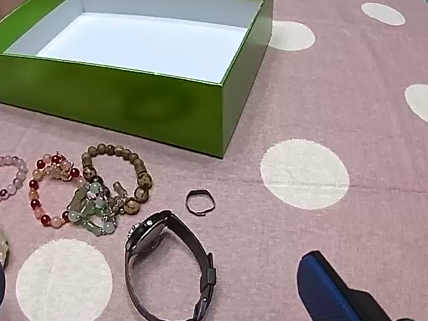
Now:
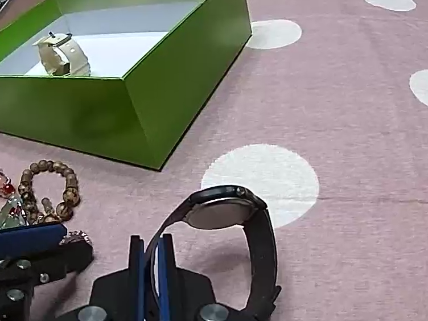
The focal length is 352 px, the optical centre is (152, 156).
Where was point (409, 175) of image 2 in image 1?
[408, 171]
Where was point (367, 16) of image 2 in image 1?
[365, 27]
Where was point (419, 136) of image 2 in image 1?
[414, 141]
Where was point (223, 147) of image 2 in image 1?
[271, 140]
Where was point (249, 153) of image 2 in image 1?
[293, 146]
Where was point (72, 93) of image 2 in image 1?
[157, 88]
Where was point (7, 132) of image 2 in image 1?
[45, 111]
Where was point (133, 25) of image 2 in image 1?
[155, 10]
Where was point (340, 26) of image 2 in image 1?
[344, 35]
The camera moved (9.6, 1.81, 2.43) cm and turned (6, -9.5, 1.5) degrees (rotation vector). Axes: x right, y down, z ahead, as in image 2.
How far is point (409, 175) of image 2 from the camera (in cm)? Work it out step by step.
Match in image 1: (408, 171)
Lens distortion: too large to triangulate
Depth ~ 17.3 cm
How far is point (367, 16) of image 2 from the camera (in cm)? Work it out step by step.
Match in image 1: (365, 27)
Lens distortion: too large to triangulate
Depth ~ 31.8 cm
